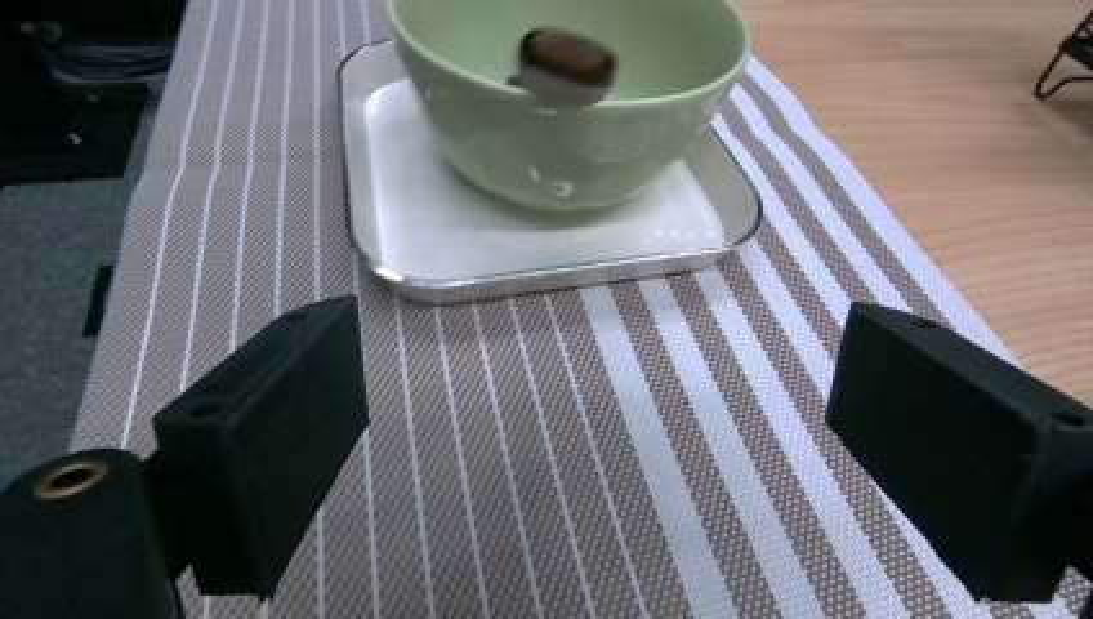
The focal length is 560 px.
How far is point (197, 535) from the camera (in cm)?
6.5
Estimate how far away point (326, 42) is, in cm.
28.6
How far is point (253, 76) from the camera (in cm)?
26.2
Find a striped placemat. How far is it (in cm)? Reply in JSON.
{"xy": [601, 470], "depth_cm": 16.1}
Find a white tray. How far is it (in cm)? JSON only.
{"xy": [457, 246], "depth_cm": 20.5}
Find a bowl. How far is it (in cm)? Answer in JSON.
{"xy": [563, 158], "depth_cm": 17.3}
